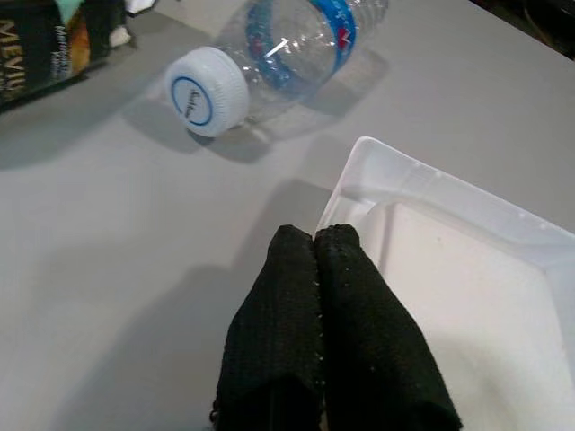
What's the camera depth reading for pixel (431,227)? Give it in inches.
6.4
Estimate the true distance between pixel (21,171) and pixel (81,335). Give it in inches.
2.7
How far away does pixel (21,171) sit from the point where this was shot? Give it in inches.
5.3
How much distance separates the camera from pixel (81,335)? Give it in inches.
4.3
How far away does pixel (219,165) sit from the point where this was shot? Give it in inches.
6.6
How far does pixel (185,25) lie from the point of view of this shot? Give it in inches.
8.5
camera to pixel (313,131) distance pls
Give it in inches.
7.8
